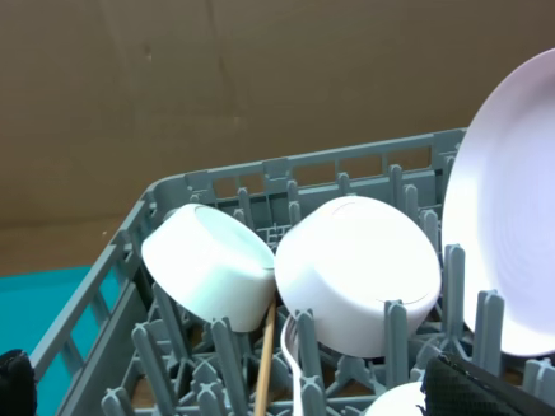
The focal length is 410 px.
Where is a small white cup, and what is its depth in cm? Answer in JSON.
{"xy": [209, 260], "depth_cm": 29.4}
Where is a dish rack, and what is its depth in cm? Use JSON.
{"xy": [147, 361], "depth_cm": 27.1}
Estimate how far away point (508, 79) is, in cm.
28.0
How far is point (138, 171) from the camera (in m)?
0.661
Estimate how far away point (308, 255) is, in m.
0.271
